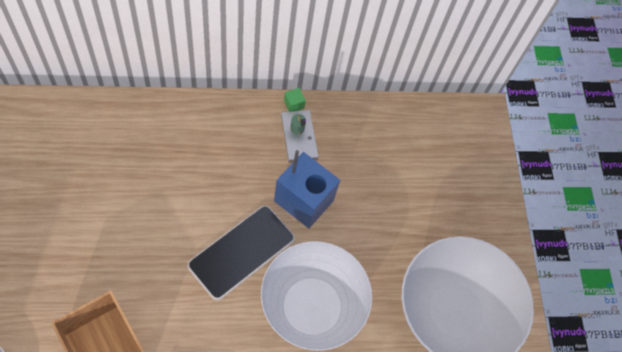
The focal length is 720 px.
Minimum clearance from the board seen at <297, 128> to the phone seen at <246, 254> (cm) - 8.5 cm
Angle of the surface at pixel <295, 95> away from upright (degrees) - 90°
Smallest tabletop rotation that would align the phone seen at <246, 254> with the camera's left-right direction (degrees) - 41°
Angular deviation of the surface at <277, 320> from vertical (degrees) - 32°
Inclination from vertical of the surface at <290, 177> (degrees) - 89°
